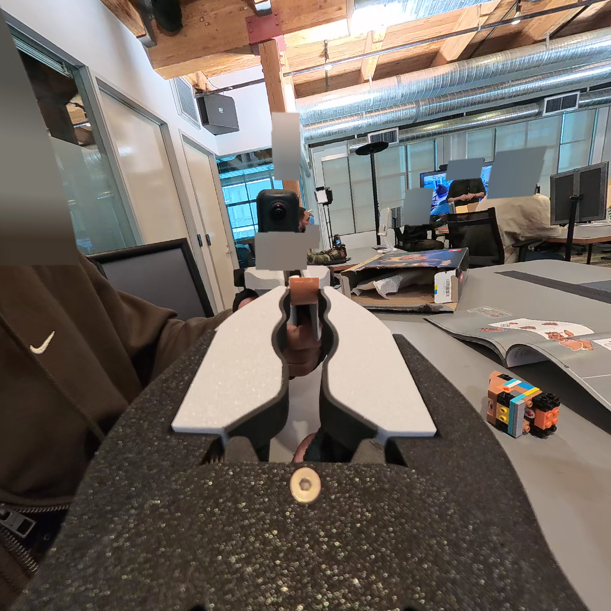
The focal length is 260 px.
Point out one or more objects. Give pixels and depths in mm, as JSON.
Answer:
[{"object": "brown brick", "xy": [304, 291], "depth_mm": 134}]

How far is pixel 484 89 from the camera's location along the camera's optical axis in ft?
14.029

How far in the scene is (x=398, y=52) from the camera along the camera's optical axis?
384.0 centimetres

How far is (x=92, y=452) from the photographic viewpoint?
240 millimetres

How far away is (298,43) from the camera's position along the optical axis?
104.45 inches

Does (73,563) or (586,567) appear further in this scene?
(586,567)

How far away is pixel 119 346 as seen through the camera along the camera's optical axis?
306 mm

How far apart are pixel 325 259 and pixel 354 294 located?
1434 mm

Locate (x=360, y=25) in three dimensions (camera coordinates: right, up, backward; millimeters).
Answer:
(461, 2352, -2152)

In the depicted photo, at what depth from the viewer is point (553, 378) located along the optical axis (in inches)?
10.66

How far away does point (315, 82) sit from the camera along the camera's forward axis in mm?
4447

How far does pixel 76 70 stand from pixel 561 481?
309.0 cm

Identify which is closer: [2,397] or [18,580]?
[18,580]

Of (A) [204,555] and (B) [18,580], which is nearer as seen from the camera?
(A) [204,555]

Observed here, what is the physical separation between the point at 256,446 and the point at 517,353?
337 millimetres

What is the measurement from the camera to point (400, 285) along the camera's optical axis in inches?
25.58

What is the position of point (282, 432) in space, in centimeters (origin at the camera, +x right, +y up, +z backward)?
(-2.3, -12.8, -25.7)

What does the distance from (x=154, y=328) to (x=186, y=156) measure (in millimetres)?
3698
